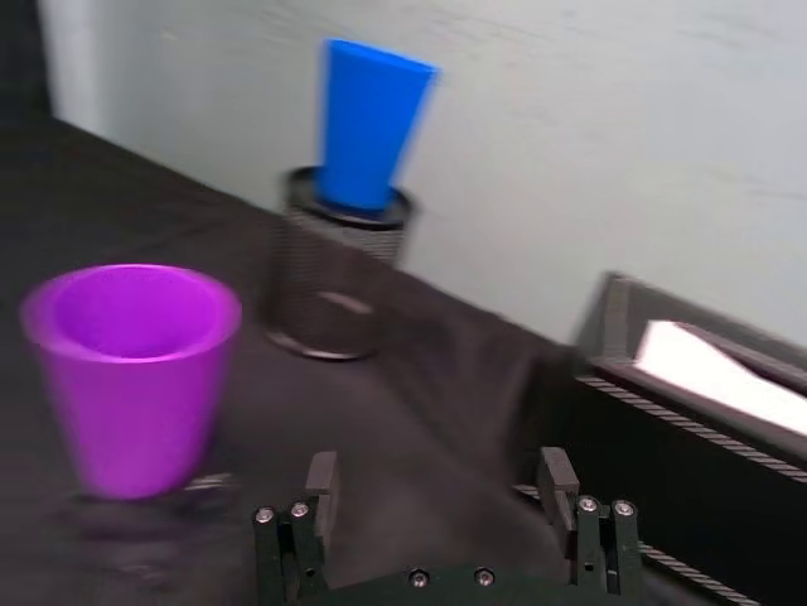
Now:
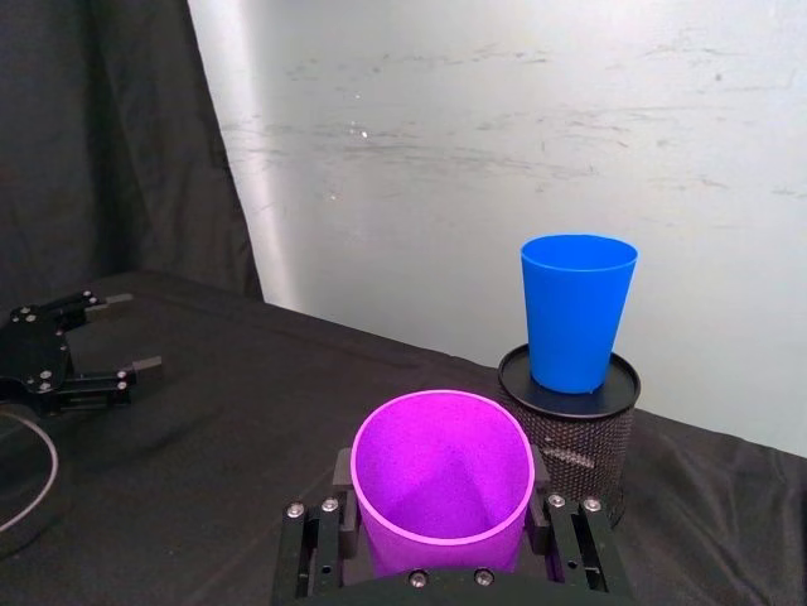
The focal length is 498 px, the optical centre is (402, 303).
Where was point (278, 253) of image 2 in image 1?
[91, 90]
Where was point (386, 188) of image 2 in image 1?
[233, 42]
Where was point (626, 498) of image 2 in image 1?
[388, 339]
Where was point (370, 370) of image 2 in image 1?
[161, 198]
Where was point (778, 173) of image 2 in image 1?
[591, 119]
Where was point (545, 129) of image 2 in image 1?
[408, 19]
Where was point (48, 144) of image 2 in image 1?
out of view
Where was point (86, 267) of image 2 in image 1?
out of view
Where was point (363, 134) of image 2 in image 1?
out of view
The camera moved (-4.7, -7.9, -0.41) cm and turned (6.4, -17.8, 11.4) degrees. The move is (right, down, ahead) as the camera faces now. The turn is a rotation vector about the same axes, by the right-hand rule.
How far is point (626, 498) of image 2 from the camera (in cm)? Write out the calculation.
Match in image 1: (388, 339)
Lens distortion: small
Without the rotation = (388, 339) rotated by (-6.4, 17.8, -11.4) degrees = (561, 385)
Disparity in y = 385 - 498 = -113 px
Pixels from centre = 385 - 303 = 82 px
Depth = (focal length × move down - pixels from centre × move ahead) / disparity = (498 × (-7.9) - 82 × (-0.41)) / (-113) = (-3934.2 - (-33.62)) / (-113) = -3900.58 / (-113) = 34.5 cm
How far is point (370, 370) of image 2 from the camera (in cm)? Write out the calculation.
Match in image 1: (161, 198)
Lens distortion: small
Without the rotation = (161, 198) rotated by (-6.4, 17.8, -11.4) degrees = (324, 292)
Disparity in y = 292 - 370 = -78 px
Pixels from centre = 292 - 303 = -11 px
Depth = (focal length × move down - pixels from centre × move ahead) / disparity = (498 × (-7.9) - (-11) × (-0.41)) / (-78) = (-3934.2 - 4.51) / (-78) = -3938.71 / (-78) = 50.5 cm
